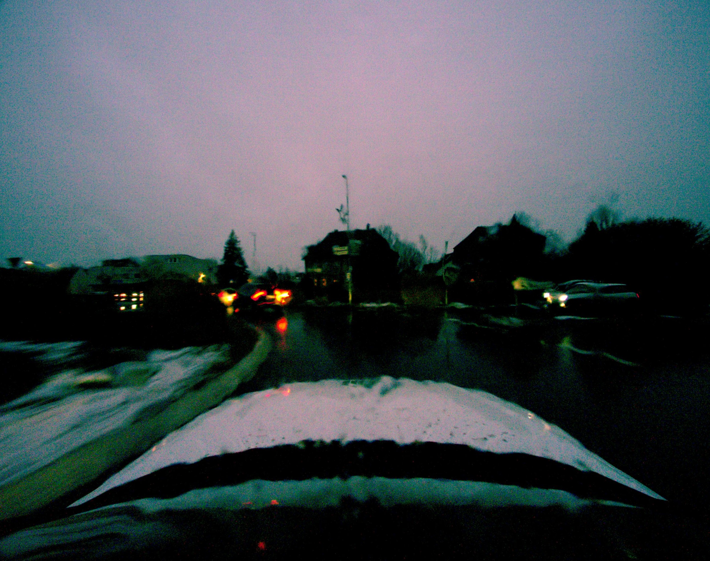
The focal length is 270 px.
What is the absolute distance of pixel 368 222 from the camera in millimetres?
17449

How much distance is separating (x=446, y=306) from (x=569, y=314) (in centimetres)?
588

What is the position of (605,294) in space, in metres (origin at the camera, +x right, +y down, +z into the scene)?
(11.40, 0.72, 12.35)

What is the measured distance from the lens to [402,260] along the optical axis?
1005 inches

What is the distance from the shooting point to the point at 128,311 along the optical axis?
915 centimetres

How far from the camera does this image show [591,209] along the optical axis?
58.3 feet

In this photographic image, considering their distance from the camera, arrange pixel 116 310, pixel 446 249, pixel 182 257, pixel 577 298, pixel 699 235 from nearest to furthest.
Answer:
pixel 116 310, pixel 577 298, pixel 446 249, pixel 699 235, pixel 182 257

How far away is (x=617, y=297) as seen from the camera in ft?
40.6

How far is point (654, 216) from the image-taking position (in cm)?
2636

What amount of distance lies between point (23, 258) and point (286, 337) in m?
22.8

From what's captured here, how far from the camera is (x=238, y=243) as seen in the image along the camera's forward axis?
62.3m

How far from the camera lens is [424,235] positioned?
85.4 ft

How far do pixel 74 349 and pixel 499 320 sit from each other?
36.8 feet

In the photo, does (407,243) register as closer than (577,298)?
No

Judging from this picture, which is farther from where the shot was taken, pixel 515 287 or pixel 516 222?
pixel 516 222

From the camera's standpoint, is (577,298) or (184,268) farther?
(184,268)

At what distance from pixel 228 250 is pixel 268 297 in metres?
54.4

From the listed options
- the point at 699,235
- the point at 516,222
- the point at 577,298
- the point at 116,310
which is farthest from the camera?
the point at 699,235

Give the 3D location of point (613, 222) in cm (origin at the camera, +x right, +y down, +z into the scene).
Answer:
(1620, -357, 1701)

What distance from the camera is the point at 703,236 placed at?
958 inches

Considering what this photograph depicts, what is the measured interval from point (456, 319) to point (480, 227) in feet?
112

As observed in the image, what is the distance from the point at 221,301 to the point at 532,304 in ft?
52.8

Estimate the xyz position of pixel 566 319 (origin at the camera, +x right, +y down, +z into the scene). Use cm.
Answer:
(742, 143, 954)
